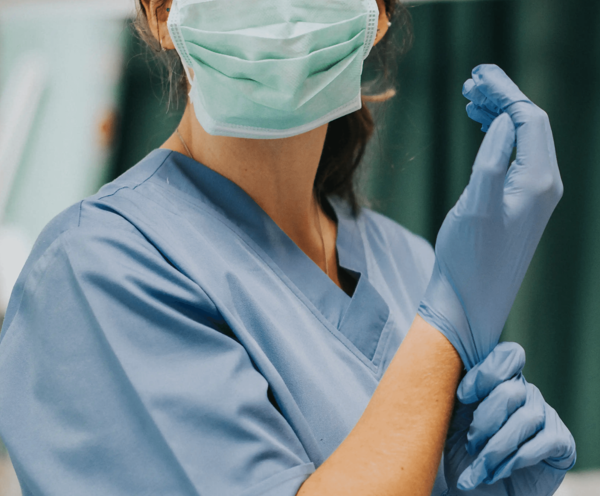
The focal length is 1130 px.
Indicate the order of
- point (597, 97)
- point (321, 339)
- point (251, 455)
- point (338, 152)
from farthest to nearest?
point (597, 97), point (338, 152), point (321, 339), point (251, 455)

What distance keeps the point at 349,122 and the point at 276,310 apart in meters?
0.34

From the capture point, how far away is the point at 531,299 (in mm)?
3112

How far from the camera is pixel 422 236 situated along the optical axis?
2.94 meters

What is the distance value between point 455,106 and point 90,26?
1085 mm

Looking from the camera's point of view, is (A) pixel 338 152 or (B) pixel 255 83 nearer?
(B) pixel 255 83

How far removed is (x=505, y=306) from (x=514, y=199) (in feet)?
0.24

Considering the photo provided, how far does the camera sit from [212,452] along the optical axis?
695mm

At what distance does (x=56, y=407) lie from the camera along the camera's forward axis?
730 mm

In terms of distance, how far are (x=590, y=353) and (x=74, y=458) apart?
2505 mm

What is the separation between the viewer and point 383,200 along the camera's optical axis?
3.20 metres

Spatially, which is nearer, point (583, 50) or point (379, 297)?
point (379, 297)

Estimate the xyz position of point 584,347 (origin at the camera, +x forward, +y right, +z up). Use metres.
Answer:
(3.05, 0.78, -0.28)

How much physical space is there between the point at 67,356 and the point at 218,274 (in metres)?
0.12

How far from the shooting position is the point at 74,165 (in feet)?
11.1

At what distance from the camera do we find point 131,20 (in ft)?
4.26

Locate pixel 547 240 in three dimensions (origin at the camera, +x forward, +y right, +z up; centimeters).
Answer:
(308, 69, 2)

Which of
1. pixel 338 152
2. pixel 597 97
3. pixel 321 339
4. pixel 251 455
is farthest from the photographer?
pixel 597 97

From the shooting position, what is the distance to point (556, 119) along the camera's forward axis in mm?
3100

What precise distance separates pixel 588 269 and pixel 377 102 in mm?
2020

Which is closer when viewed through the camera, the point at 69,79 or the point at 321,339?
the point at 321,339

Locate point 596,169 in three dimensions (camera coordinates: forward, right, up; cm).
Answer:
(307, 82, 22)

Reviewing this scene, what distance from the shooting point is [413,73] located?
131 inches
